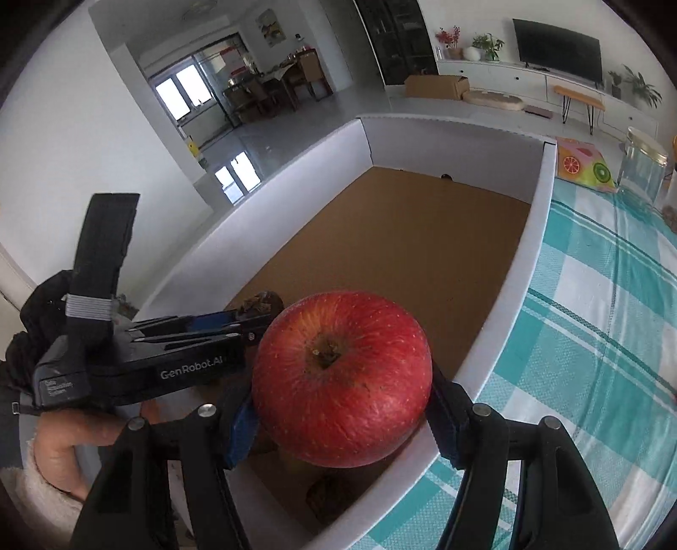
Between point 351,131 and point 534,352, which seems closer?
point 534,352

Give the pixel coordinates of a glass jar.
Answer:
[641,169]

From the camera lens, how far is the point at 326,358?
8.6 centimetres

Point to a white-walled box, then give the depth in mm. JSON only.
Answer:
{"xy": [538, 237], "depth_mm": 136}

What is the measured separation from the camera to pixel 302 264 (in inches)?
12.73

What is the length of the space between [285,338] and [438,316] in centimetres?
17.6

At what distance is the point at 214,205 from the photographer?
6.309ft

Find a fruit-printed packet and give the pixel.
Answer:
[582, 165]

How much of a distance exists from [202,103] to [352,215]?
5.43 metres

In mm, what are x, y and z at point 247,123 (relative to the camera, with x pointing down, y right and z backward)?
(-3081, -1754, -3834)

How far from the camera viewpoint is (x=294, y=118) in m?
2.87

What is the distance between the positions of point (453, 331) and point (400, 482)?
15.3cm

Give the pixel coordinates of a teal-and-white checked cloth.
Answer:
(593, 339)

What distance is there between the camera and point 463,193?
0.31m

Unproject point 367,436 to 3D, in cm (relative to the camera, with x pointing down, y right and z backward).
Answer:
(4.5, 0.7, -7.1)

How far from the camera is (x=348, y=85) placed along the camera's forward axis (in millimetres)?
3222

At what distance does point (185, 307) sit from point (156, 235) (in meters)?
1.73

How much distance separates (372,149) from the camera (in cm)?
39.1

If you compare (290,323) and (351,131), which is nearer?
(290,323)

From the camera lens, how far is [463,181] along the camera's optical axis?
321 mm

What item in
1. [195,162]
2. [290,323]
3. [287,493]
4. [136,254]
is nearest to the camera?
[290,323]
